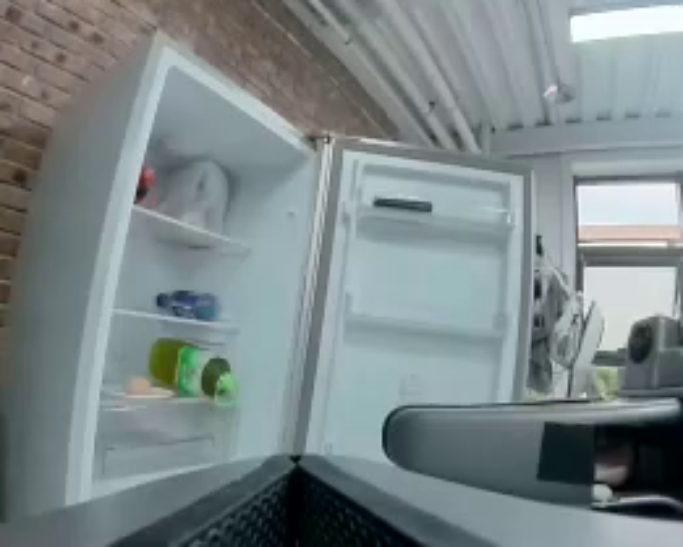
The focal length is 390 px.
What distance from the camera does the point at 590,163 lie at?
3.101 m

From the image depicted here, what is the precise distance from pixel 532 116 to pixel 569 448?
11.816 ft

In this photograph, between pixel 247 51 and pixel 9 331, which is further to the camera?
pixel 247 51

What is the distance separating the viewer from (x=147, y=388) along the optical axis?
0.709 meters

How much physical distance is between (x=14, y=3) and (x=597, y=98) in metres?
3.501

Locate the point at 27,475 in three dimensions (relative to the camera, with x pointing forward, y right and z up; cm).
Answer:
(53.3, -54.6, -36.8)

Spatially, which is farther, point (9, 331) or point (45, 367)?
point (9, 331)

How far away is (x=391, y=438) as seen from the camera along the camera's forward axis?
0.149 meters

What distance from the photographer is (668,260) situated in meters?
3.022

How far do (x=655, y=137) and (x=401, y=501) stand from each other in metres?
3.839

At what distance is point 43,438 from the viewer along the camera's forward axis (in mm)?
506

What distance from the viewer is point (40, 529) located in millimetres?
58

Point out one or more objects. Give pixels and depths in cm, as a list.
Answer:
- fridge (171, 302): 94.6 cm
- green bottle (197, 372): 81.3 cm

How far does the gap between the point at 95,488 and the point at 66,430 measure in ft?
0.573

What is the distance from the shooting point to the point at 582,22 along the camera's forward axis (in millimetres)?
1498

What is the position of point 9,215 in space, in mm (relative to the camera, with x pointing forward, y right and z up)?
(769, -811, 137)

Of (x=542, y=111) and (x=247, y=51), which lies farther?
(x=542, y=111)

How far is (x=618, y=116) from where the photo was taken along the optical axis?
2826 mm
